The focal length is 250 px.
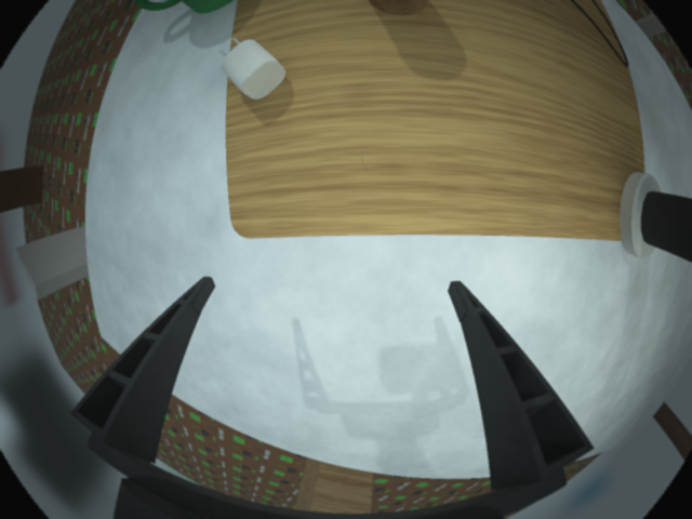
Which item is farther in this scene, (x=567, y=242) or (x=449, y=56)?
(x=567, y=242)

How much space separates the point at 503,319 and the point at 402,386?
10.7 centimetres

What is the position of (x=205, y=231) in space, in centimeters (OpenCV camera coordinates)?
(-11.4, -2.3, 17.7)

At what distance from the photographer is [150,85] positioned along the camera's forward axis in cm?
14.2

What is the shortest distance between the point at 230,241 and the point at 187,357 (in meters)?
0.162

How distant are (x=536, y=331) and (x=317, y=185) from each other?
228 mm

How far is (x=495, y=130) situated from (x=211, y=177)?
0.213m

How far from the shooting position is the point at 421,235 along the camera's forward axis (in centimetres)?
16.1

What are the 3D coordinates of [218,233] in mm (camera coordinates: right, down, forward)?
(-101, -21, 176)

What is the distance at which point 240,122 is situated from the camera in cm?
14.9

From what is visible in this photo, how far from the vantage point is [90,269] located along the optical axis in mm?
217

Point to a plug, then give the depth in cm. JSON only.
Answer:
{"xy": [252, 69], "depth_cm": 10.8}

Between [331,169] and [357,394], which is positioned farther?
[357,394]

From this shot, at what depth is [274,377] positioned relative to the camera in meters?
0.213

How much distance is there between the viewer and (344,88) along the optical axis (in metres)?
0.136

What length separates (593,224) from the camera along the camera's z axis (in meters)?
0.137

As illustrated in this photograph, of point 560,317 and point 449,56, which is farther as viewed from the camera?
point 560,317

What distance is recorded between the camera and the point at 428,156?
5.68 inches
